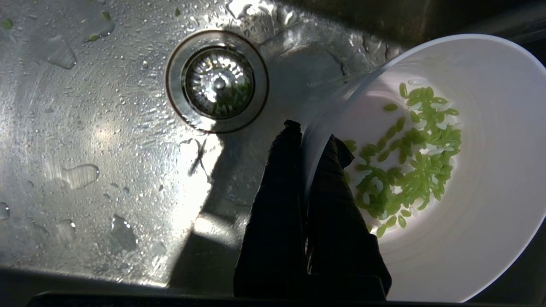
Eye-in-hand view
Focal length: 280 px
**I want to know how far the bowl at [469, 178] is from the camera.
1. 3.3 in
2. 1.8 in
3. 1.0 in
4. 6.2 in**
4

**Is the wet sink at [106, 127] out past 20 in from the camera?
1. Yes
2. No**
2

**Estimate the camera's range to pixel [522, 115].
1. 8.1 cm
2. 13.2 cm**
2

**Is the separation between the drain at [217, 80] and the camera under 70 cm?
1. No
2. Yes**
2

